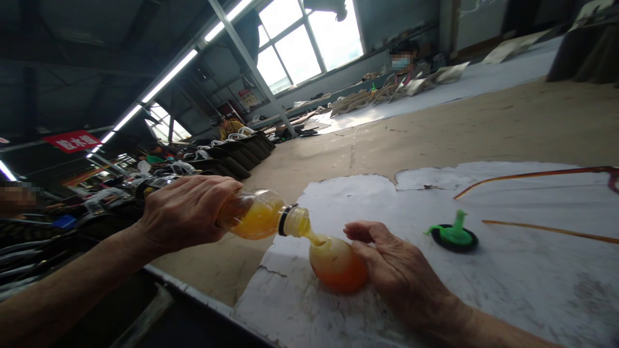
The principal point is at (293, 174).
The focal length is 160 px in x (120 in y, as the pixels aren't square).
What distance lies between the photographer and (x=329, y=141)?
73.7cm

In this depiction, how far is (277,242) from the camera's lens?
29.9 centimetres

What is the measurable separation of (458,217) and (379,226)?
0.263 feet

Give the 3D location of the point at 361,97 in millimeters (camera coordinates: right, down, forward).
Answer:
(546, -821, 1242)

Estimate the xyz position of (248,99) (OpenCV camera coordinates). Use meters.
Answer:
(-1.468, -3.309, 5.180)

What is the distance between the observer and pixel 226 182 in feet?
0.540

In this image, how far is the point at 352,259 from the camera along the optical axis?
0.171 meters

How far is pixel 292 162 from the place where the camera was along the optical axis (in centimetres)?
68.9

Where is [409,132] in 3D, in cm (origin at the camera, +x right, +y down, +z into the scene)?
(38.8, -18.5, 51.4)

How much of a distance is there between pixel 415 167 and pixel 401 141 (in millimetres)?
186

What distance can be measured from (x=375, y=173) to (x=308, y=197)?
0.622 feet

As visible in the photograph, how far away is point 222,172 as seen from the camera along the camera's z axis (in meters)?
0.650

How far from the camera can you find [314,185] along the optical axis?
0.445m

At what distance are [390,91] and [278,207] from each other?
157.2 cm

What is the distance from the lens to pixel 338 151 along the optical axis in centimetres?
61.0

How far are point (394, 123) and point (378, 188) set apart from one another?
0.488m

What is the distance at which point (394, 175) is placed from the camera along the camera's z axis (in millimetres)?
355
